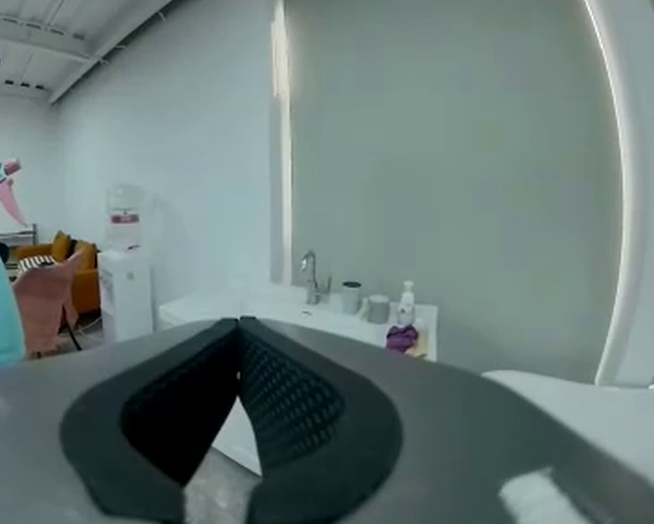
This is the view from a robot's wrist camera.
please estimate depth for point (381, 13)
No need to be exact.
about 1.0 m
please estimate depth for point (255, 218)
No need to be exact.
about 1.3 m
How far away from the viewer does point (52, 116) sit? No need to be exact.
about 2.4 m
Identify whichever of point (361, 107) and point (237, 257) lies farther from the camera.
point (237, 257)
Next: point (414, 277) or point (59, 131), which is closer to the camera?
point (414, 277)
